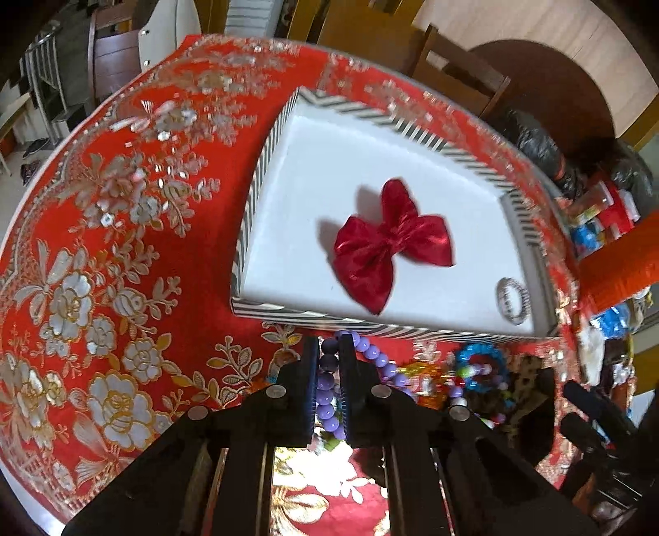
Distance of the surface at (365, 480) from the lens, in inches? 4.9 inches
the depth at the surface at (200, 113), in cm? 20.4 centimeters
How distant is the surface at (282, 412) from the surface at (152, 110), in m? 0.323 meters
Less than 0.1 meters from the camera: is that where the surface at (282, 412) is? yes
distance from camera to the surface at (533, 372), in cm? 16.2 centimeters
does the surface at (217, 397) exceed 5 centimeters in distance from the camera yes
